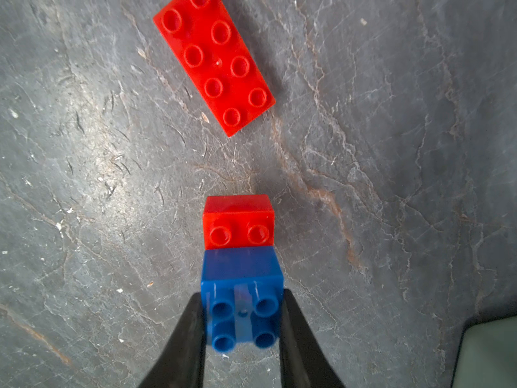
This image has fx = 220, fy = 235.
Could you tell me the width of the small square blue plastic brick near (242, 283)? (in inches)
1.2 in
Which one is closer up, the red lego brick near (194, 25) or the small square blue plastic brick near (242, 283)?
the small square blue plastic brick
